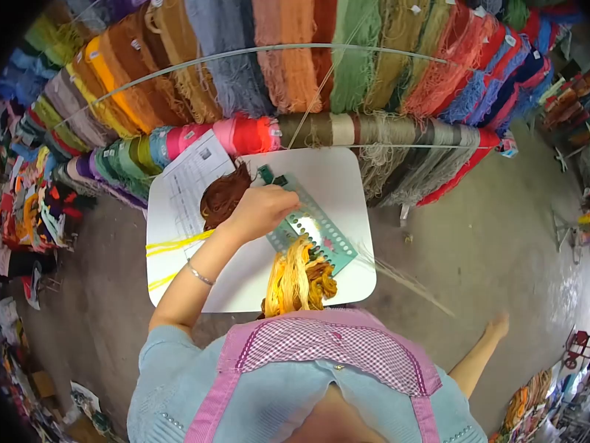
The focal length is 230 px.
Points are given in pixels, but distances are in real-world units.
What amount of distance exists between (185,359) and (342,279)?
1.211 feet

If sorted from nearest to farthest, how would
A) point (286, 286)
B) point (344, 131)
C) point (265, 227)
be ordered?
point (265, 227) < point (286, 286) < point (344, 131)

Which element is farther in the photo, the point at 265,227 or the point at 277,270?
the point at 277,270

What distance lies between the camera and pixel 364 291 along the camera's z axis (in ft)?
1.556

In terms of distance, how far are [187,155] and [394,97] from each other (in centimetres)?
55.1

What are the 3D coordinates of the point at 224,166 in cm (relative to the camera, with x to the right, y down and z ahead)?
(-18.1, -13.9, 54.5)

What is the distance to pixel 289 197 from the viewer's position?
1.203ft

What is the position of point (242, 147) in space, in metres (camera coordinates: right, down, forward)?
(-0.135, -0.186, 0.541)

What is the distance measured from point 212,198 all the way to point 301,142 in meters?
0.251

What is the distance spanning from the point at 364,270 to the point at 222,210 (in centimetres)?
35.2

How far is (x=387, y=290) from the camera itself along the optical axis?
4.759 feet

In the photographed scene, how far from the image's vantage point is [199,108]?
1.552ft

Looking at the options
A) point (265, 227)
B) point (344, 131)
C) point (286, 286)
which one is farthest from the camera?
point (344, 131)

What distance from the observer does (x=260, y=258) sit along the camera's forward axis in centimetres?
50.3

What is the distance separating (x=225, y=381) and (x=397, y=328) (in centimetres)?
138.5

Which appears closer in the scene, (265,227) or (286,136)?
(265,227)

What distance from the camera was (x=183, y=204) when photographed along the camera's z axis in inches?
21.62

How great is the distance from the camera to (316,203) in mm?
523

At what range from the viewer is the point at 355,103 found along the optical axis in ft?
1.567

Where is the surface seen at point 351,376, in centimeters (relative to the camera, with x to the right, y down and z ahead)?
(5.5, 15.7, 18.6)

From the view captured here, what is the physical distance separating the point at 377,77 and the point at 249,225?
393 mm

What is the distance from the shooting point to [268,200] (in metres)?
0.355

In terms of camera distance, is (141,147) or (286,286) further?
(141,147)
